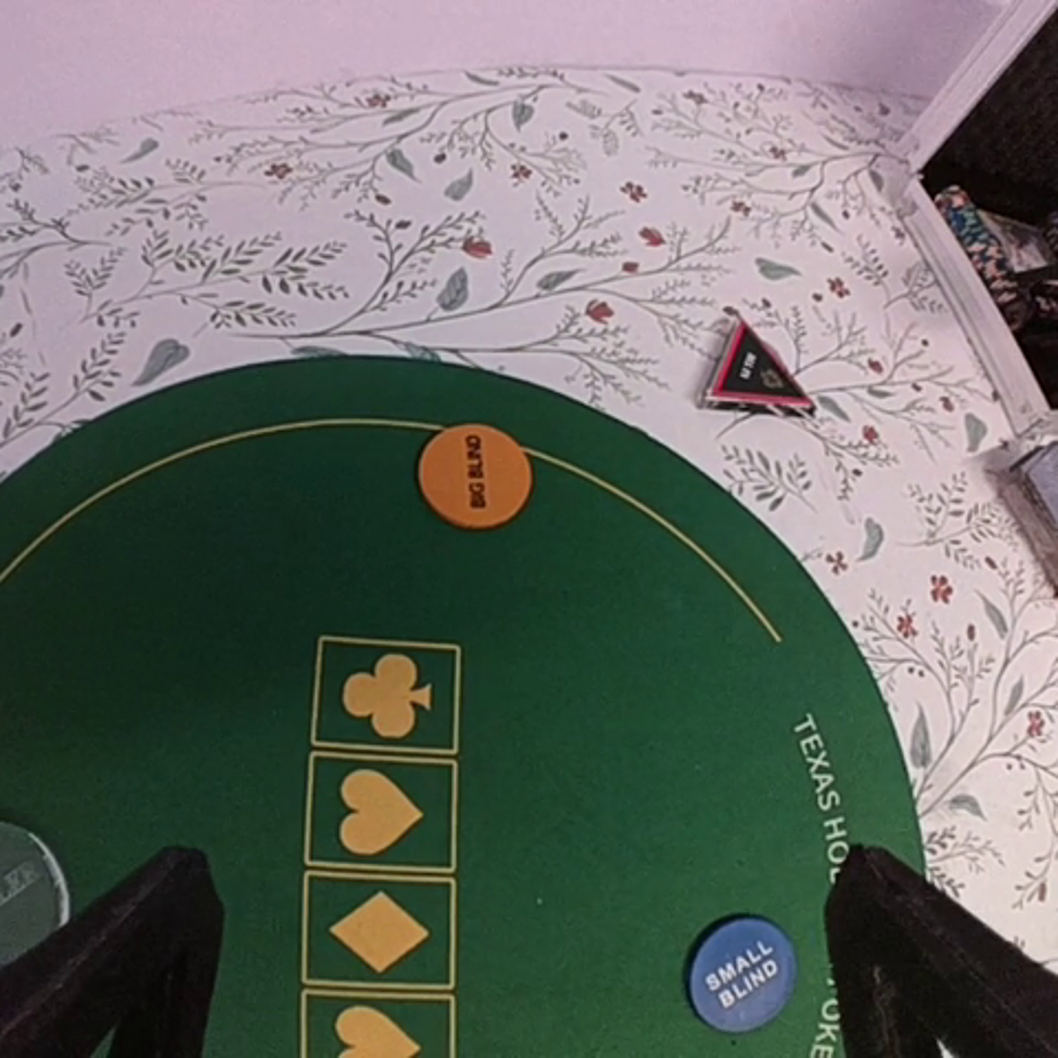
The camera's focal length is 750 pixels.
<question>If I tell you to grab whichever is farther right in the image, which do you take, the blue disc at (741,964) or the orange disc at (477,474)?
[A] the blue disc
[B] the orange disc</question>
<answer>[A] the blue disc</answer>
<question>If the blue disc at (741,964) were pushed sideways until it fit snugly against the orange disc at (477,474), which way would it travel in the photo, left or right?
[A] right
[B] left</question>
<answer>[B] left</answer>
